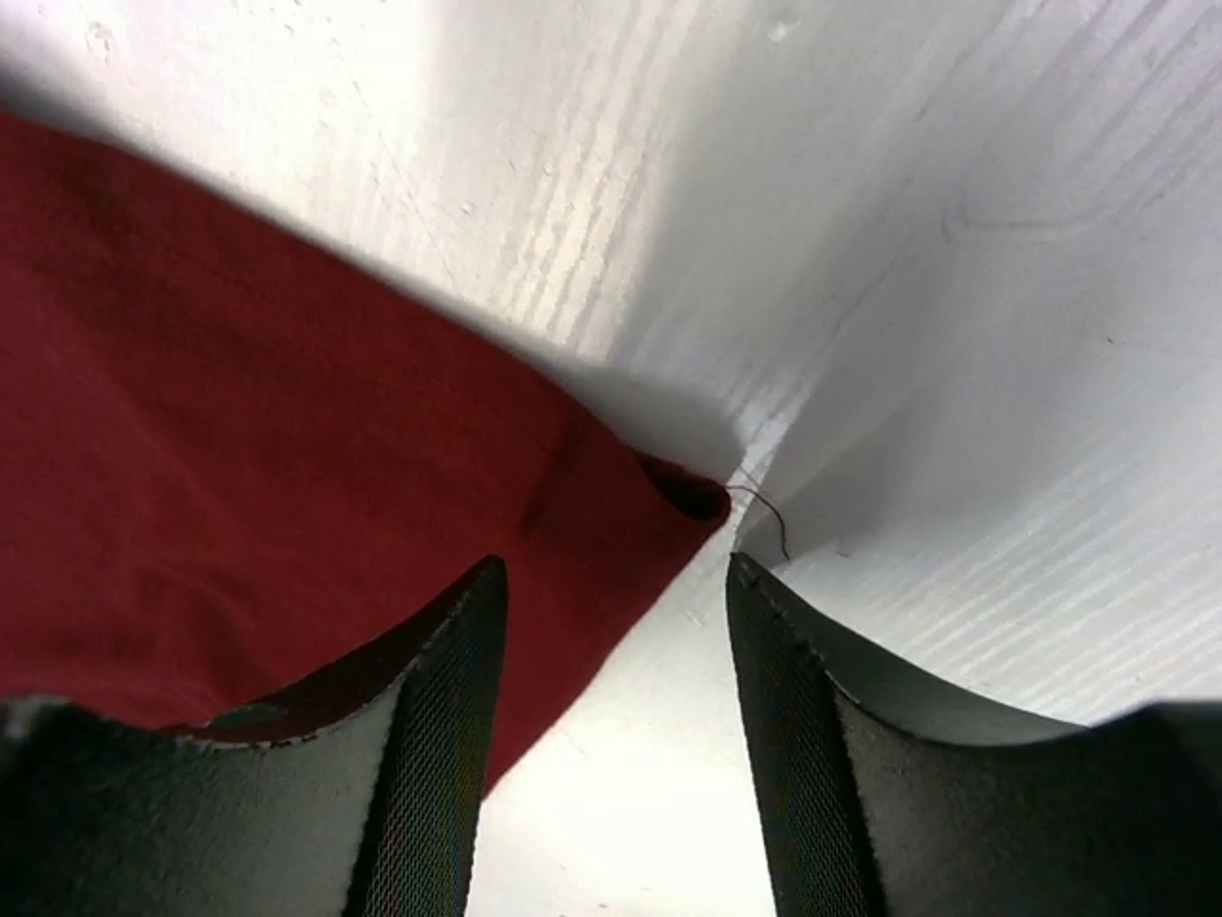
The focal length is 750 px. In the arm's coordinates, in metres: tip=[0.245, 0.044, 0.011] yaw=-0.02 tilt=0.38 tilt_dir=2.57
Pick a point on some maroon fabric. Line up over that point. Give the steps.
Maroon fabric: pixel (260, 453)
Going straight down, the gripper lands at: (625, 548)
Gap right in the image ≈ -0.083 m
Gap up in the image ≈ 0.007 m
Image right, in the arm's axes = (cos(yaw), sin(yaw)) = (cos(-0.02), sin(-0.02)) = (1.000, -0.020)
Image up, in the arm's axes = (-sin(yaw), cos(yaw)) = (0.020, 1.000)
Move = gap right × image right + gap up × image up = -0.083 × (1.000, -0.020) + 0.007 × (0.020, 1.000) = (-0.083, 0.009) m
Goal = tip + move = (0.245, 0.044) + (-0.083, 0.009) = (0.162, 0.053) m
Length of the move = √((-0.083)² + 0.009²) = 0.083 m
Lined up to begin with (within 0.02 m)? 0.083 ≥ 0.02, so no
